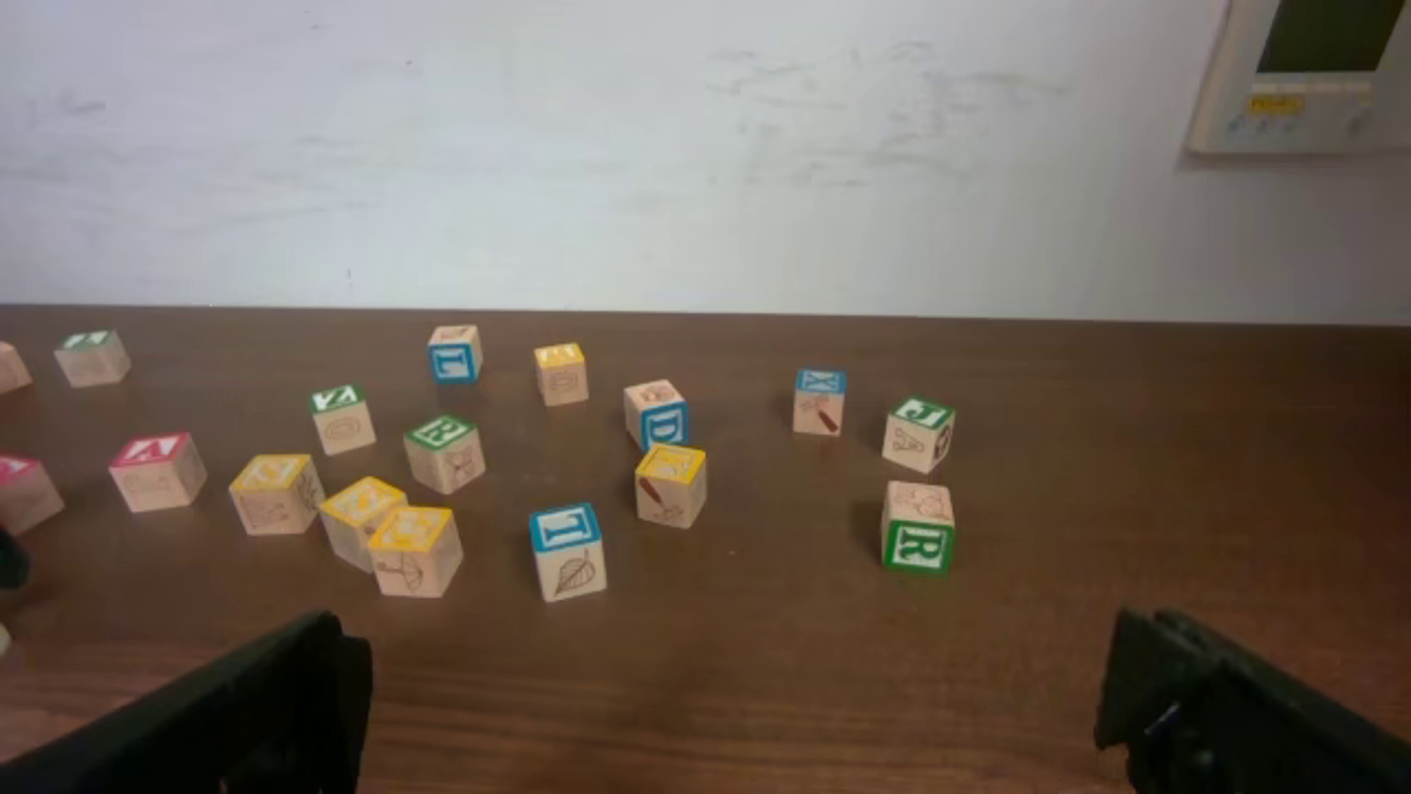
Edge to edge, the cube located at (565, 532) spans 2.8cm.
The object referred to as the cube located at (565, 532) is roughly 4.1cm long.
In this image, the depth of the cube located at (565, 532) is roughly 33.0cm.
